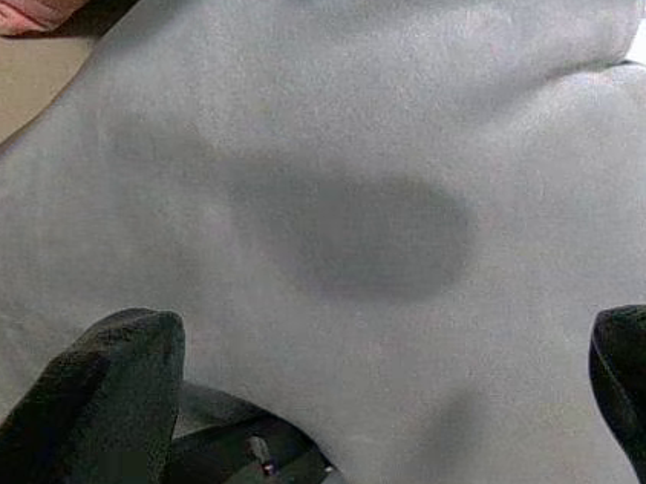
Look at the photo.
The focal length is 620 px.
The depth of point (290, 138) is 15.5 cm.
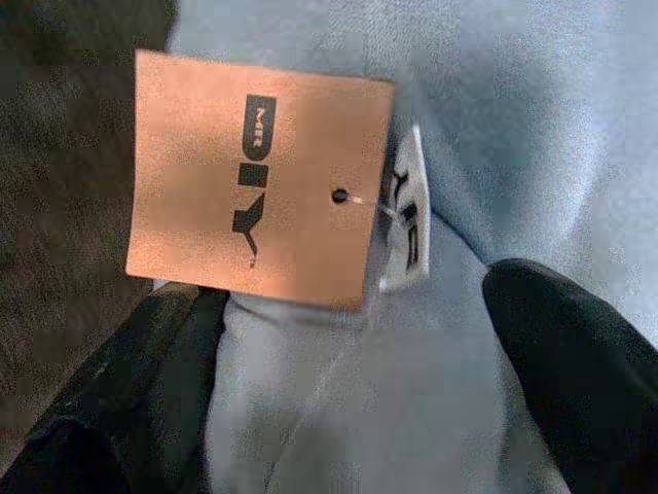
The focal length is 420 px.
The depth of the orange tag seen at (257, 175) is 8.0 cm.
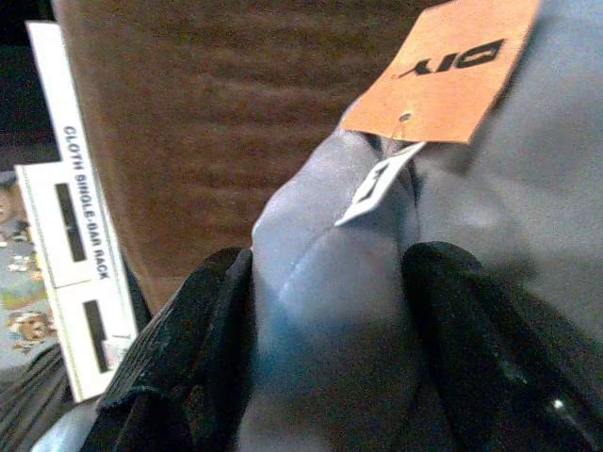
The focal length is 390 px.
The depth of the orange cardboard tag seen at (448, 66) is 11.7 cm.
